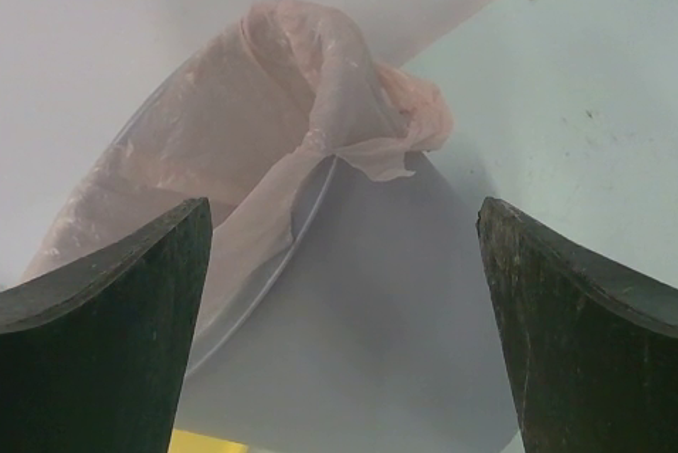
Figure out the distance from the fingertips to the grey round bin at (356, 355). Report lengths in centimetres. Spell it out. Thirteen centimetres.
